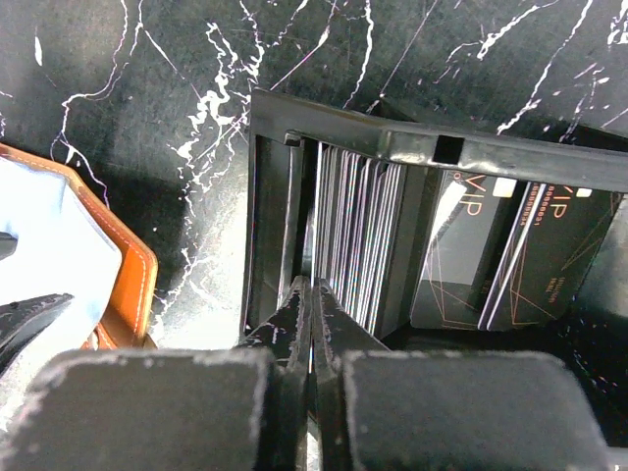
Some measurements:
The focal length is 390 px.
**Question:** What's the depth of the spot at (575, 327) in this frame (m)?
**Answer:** about 0.196 m

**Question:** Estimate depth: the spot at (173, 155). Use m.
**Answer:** about 0.174 m

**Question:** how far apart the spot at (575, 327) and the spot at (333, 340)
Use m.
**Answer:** about 0.172 m

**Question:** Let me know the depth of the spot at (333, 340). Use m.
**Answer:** about 0.086 m

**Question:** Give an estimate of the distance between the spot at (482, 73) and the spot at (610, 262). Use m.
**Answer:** about 0.109 m

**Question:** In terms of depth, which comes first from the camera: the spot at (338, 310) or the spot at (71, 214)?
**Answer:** the spot at (338, 310)

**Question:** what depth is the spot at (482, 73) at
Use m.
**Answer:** about 0.161 m

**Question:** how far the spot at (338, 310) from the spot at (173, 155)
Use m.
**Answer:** about 0.113 m

